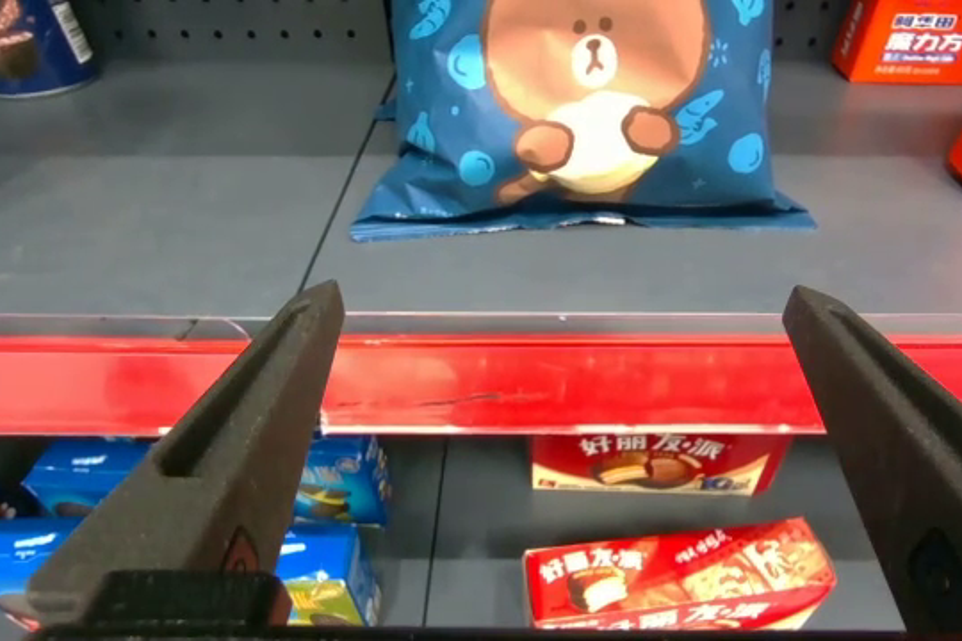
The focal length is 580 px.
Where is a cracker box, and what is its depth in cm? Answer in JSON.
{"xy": [733, 577], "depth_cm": 44.6}
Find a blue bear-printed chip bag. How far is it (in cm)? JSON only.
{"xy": [583, 104], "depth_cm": 22.7}
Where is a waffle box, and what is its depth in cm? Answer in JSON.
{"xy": [911, 41], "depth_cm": 40.0}
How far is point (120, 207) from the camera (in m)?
0.29
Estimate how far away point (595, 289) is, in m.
0.24
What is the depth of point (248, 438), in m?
0.08
